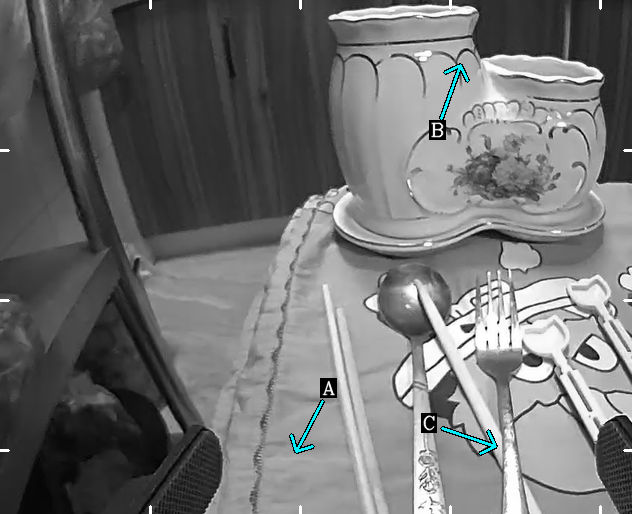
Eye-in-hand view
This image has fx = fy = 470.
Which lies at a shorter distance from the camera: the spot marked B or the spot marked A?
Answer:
the spot marked A
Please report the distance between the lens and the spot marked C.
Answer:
16.7 cm
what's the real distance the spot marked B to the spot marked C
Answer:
18.8 cm
